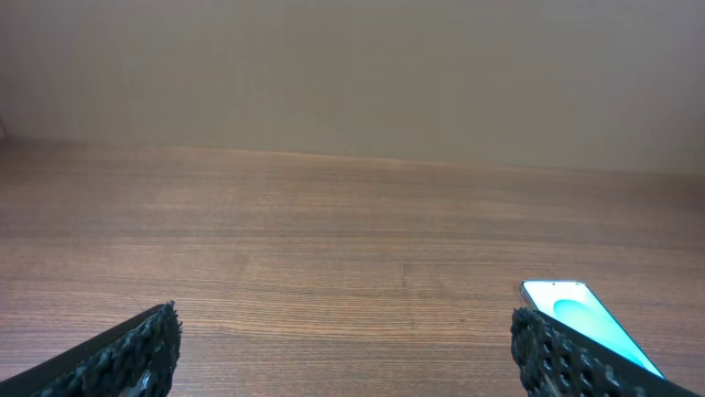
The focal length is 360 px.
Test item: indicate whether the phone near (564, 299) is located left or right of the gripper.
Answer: right
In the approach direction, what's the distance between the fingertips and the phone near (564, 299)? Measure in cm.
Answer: 19.8 cm
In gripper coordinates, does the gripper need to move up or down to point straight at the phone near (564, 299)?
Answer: down
